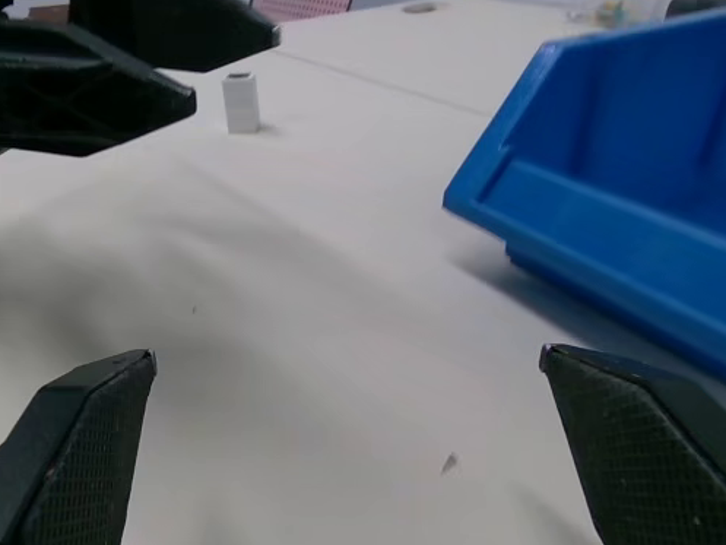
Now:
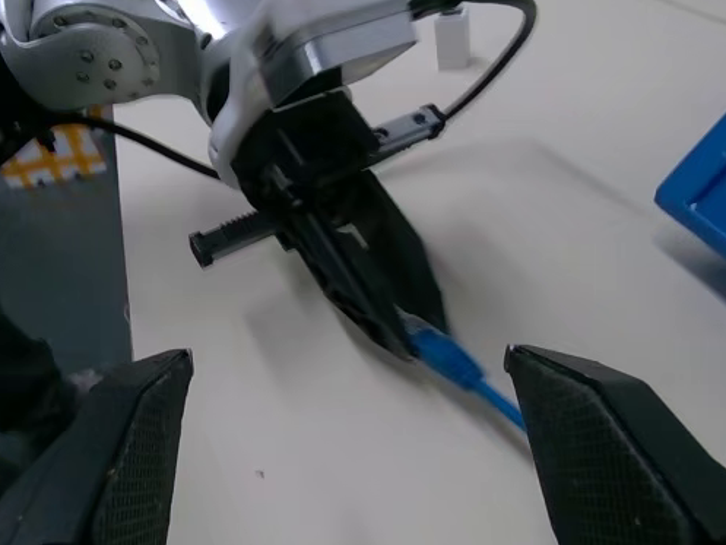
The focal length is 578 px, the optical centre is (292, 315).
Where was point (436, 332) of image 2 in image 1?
moved
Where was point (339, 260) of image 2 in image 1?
moved
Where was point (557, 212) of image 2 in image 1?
[350, 239]
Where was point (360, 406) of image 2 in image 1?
hidden
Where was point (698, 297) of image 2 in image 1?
[498, 303]
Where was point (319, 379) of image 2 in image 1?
hidden
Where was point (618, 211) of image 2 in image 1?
[410, 237]
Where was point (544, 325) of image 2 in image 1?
[344, 337]
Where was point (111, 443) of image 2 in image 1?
on the gripper
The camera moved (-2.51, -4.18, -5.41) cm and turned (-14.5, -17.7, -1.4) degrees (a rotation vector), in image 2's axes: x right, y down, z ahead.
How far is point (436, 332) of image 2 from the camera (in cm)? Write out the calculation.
Match in image 1: it moved, so can't triangulate
Depth by eye ≈ 20.8 cm
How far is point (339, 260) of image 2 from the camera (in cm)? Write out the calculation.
Match in image 1: it moved, so can't triangulate
Depth by eye ≈ 20.5 cm
